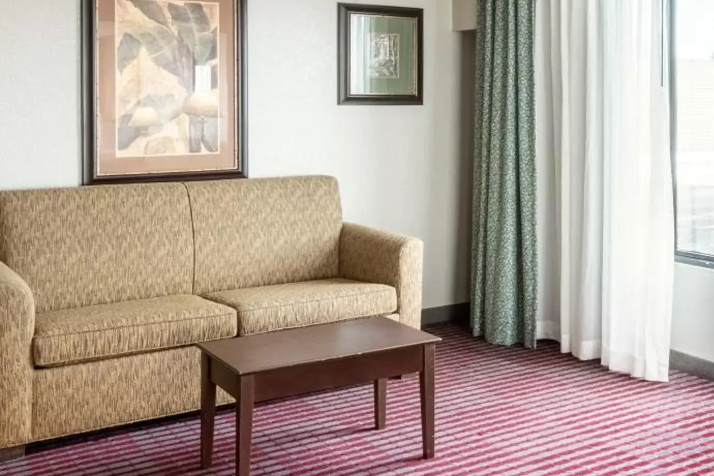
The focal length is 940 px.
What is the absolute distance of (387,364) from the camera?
3464 millimetres

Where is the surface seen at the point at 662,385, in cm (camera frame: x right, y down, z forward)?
(142, 68, 437)

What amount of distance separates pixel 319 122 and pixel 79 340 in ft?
6.29

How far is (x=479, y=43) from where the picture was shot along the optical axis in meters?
5.30

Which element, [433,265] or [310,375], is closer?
[310,375]

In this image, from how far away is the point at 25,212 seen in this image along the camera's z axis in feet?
13.7

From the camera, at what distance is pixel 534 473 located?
3.39 metres

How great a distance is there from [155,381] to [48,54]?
1.59 m

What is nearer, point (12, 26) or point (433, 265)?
point (12, 26)

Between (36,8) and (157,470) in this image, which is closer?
(157,470)

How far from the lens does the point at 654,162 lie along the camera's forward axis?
438cm

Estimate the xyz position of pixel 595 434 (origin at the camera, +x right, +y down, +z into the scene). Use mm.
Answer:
(951, 774, 3766)

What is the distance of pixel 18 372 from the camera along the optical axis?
3.59 meters

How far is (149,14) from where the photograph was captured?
4.51 meters

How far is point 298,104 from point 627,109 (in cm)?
172

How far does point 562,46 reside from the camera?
4828 millimetres

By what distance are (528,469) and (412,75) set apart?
265 cm

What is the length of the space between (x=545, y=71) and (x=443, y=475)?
244cm

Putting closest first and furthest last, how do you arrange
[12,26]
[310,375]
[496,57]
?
[310,375]
[12,26]
[496,57]

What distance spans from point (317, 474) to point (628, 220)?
2047mm

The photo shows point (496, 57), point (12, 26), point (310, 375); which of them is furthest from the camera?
point (496, 57)

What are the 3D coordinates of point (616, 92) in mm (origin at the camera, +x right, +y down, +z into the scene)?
(1277, -716, 4520)

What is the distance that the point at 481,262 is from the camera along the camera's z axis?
209 inches
